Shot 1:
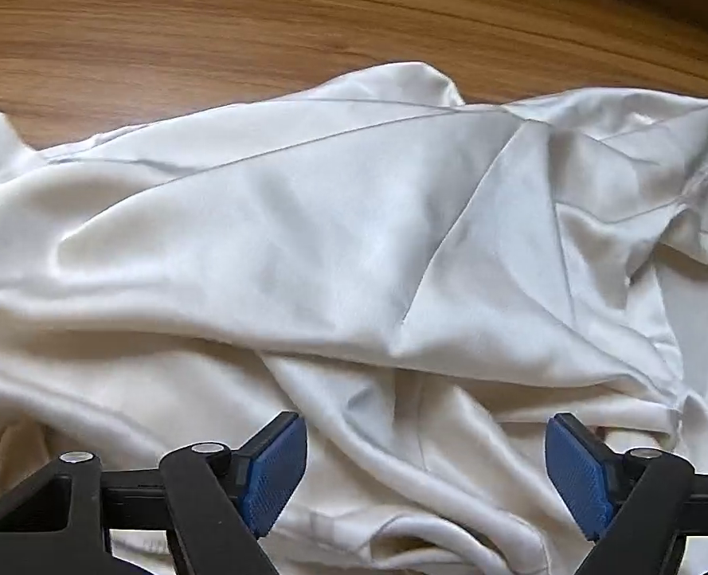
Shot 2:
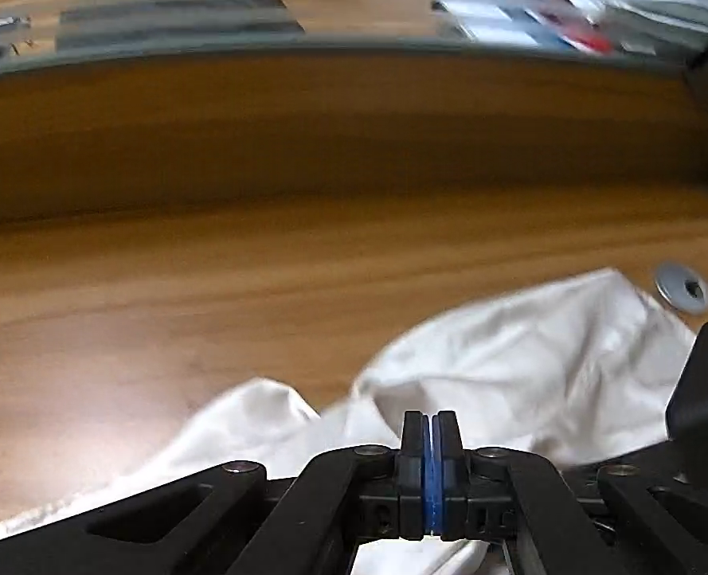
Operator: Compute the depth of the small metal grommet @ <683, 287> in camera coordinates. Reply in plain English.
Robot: 46.0 cm or so.
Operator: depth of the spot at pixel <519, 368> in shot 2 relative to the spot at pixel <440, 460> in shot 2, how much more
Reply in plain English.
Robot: About 27.2 cm further away.
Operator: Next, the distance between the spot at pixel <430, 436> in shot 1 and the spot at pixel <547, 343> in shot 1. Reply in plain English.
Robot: It's about 6.6 cm.
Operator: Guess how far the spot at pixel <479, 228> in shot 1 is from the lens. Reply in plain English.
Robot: Looks like 27.6 cm.
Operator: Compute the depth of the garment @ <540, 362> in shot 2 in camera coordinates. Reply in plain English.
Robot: Approximately 38.7 cm.
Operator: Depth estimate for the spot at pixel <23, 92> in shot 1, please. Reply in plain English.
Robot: 29.8 cm, roughly.
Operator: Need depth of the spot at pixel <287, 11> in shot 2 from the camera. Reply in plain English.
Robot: I'd say 38.8 cm.
